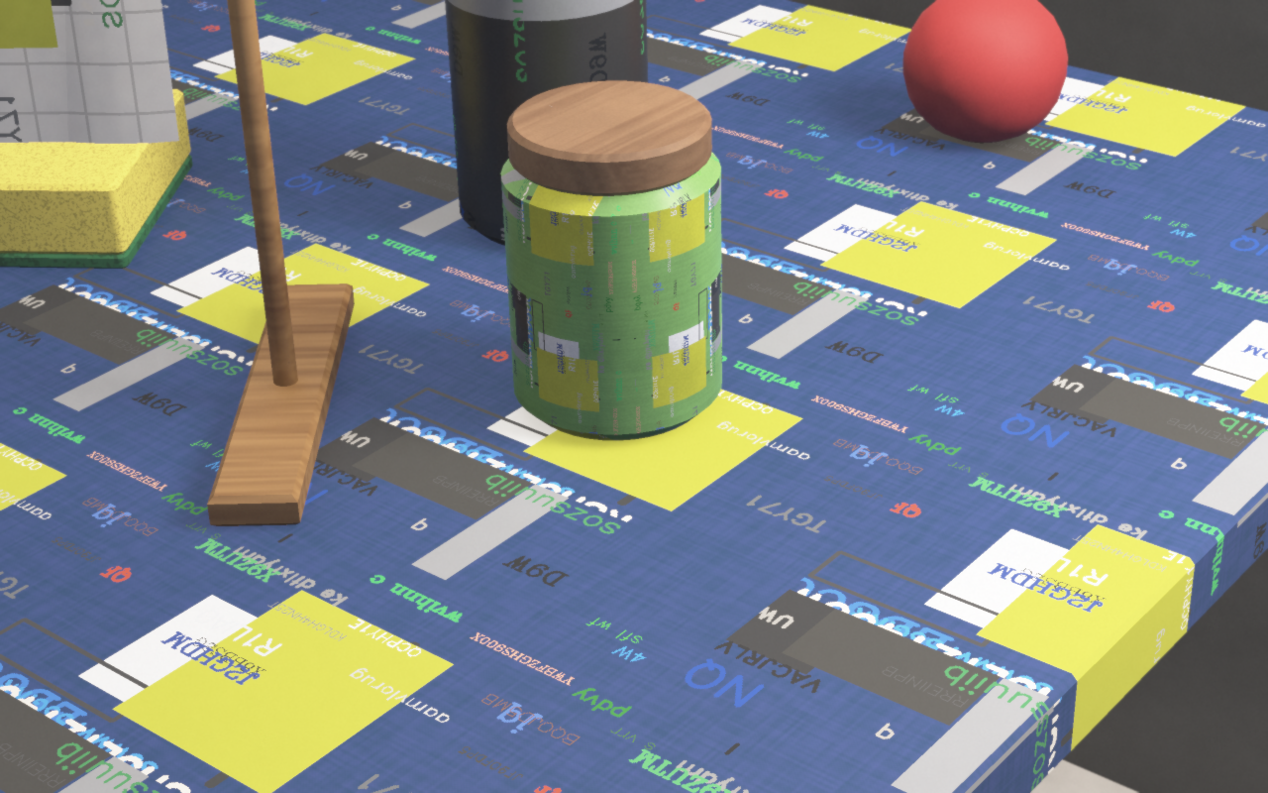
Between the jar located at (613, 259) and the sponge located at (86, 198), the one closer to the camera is the jar.
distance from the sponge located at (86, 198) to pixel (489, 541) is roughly 11 in
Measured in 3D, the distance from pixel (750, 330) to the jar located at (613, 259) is 5 in.
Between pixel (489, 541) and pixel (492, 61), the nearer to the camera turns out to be pixel (489, 541).
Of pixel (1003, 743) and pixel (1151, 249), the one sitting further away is pixel (1151, 249).
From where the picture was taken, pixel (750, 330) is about 33 in away.
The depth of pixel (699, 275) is 29 in.
